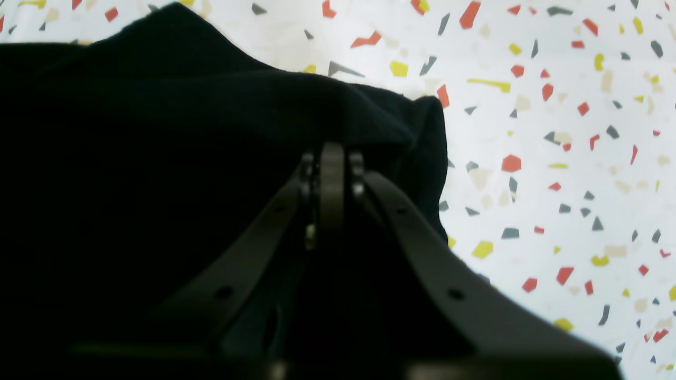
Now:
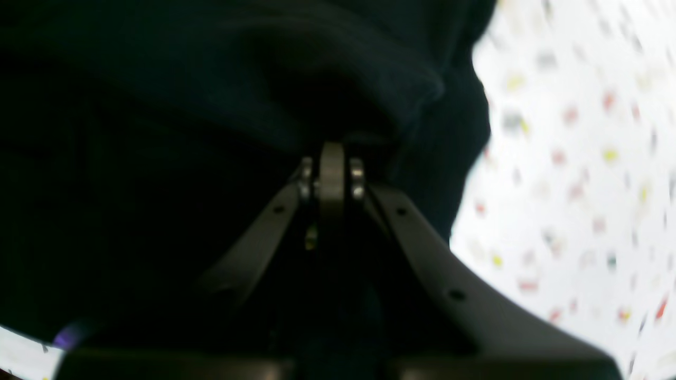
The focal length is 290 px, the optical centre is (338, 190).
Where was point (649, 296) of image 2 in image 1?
out of view
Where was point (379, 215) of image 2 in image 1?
on the gripper
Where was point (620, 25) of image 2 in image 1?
[570, 221]
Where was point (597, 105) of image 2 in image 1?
[547, 287]
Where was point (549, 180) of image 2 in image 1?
hidden
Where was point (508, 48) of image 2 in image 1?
[476, 228]
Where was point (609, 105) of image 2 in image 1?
[558, 288]
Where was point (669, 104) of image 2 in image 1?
[607, 292]
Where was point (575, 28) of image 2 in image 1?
[533, 219]
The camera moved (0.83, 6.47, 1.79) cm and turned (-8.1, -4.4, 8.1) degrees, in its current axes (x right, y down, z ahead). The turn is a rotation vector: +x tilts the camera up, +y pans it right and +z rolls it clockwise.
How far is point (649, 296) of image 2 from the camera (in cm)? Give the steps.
Same point in image 1: out of view, so can't triangulate
Depth by eye ≈ 17.6 cm
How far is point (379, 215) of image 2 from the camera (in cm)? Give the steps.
Same point in image 1: it moves with the camera, so can't triangulate
Depth by eye ≈ 8.7 cm
